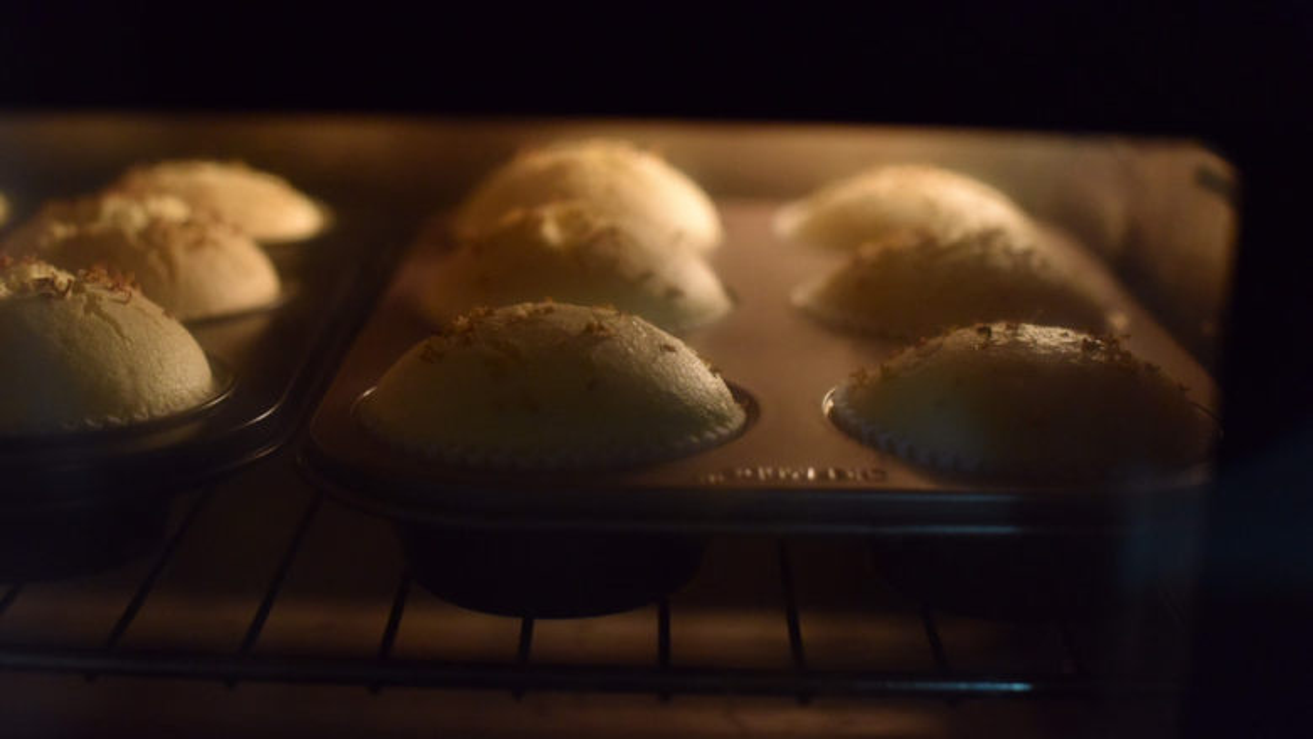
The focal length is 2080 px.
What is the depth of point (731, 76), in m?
0.38
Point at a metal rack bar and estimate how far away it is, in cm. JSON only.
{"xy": [280, 574], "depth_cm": 43.6}
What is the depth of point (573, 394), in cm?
41.5
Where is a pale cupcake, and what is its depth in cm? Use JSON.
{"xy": [551, 391], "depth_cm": 41.6}
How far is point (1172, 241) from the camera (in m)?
0.53
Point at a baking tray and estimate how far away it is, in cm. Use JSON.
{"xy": [753, 462], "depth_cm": 40.6}
